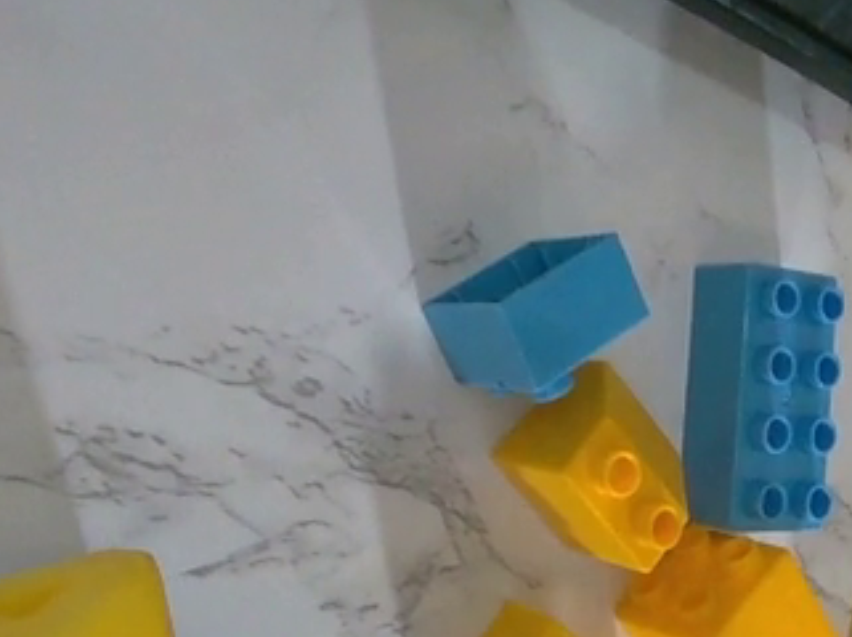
Input: Suppose I mirror this picture across its vertical axis. Would the blue brick at x=760, y=351 then appear on the left or right?
Output: left
Input: If the picture stays fixed, which way must the frame move to put the blue brick at x=760, y=351 in the centre, right or left?
Output: right
